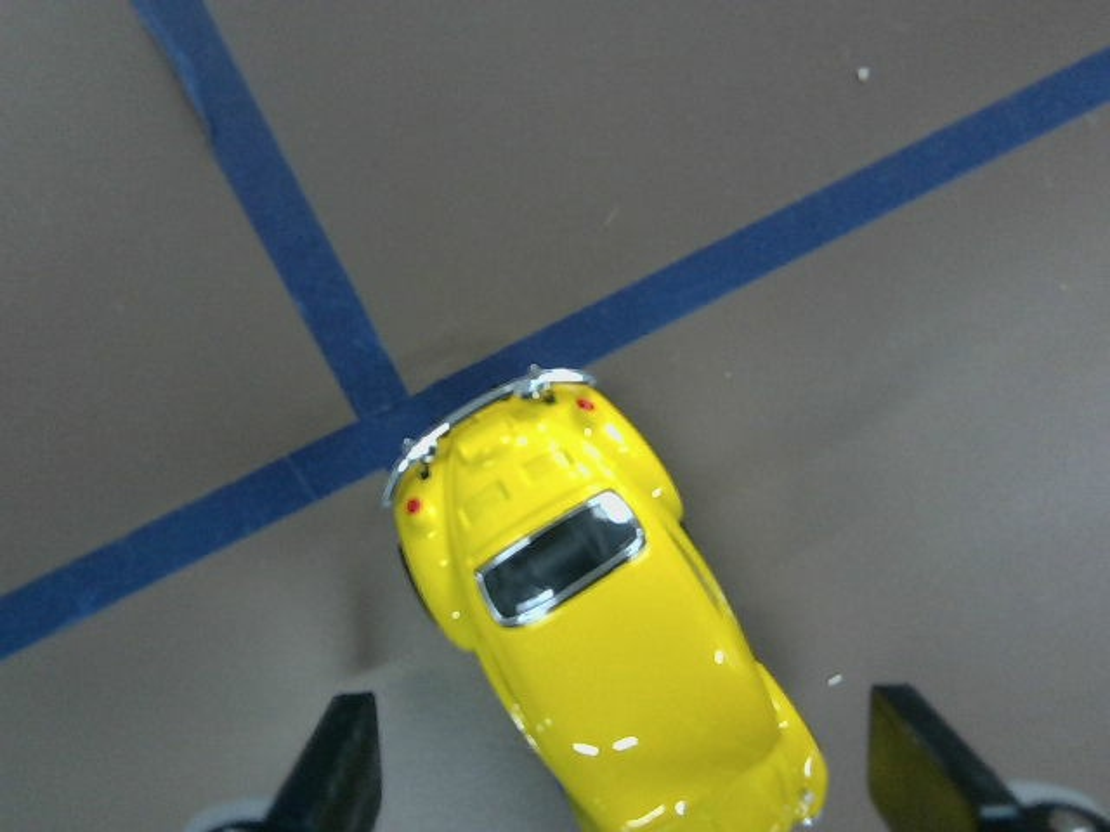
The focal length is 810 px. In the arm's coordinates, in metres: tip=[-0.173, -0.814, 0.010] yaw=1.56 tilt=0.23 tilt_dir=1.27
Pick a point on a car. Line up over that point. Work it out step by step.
Car: pixel (548, 553)
Where the gripper would land: (617, 706)
Offset right in the image ≈ -0.018 m
Offset up in the image ≈ 0.043 m
Image right, in the arm's axes = (cos(yaw), sin(yaw)) = (cos(1.56), sin(1.56)) = (0.011, 1.000)
Image up, in the arm's axes = (-sin(yaw), cos(yaw)) = (-1.000, 0.011)
Move = offset right * image right + offset up * image up = -0.018 * (0.011, 1.000) + 0.043 * (-1.000, 0.011) = (-0.043, -0.018) m
New position = tip + move = (-0.173, -0.814) + (-0.043, -0.018) = (-0.216, -0.832) m
Distance to move = sqrt((-0.043)^2 + (-0.018)^2) = 0.047 m
Lined up already (within 0.02 m)? 0.047 >= 0.02, so no
